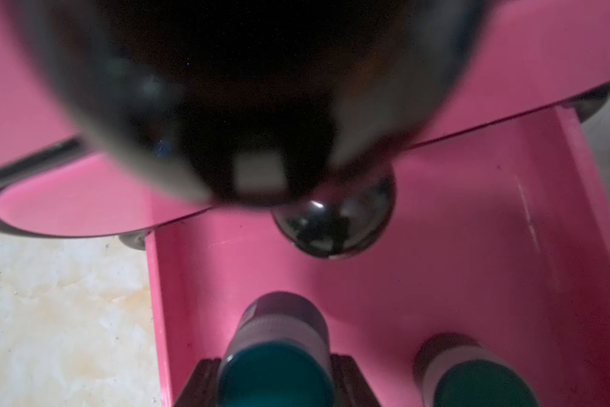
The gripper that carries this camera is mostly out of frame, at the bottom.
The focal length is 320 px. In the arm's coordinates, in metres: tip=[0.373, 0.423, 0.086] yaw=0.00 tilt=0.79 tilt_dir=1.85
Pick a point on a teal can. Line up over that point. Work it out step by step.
Teal can: at (276, 401)
Going straight down, the gripper lands at: (272, 382)
Error right in the picture ≈ 0.006 m
Error up in the picture ≈ 0.000 m
Picture right, in the arm's axes = (cos(yaw), sin(yaw)) = (cos(0.00), sin(0.00)) = (1.000, 0.000)
Picture up, in the arm's axes = (-sin(yaw), cos(yaw)) = (0.000, 1.000)
Move = error right × picture right + error up × picture up = 0.006 × (1.000, 0.000) + 0.000 × (0.000, 1.000) = (0.006, 0.000) m
Target = tip + move = (0.373, 0.423) + (0.006, 0.000) = (0.379, 0.423) m
Length of the move = √(0.006² + 0.000²) = 0.006 m
Lined up to begin with (within 0.02 m)? 0.006 < 0.02, so yes
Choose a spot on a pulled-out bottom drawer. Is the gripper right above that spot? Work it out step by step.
Pulled-out bottom drawer: at (502, 276)
Going straight down, the gripper lands at: (272, 382)
Error right in the picture ≈ 0.086 m
Error up in the picture ≈ 0.033 m
Picture right, in the arm's axes = (cos(yaw), sin(yaw)) = (cos(0.00), sin(0.00)) = (1.000, 0.000)
Picture up, in the arm's axes = (-sin(yaw), cos(yaw)) = (0.000, 1.000)
Move = error right × picture right + error up × picture up = 0.086 × (1.000, 0.000) + 0.033 × (0.000, 1.000) = (0.086, 0.033) m
Target = tip + move = (0.373, 0.423) + (0.086, 0.033) = (0.459, 0.456) m
Length of the move = √(0.086² + 0.033²) = 0.092 m
Lined up (within 0.02 m)? 0.092 ≥ 0.02, so no
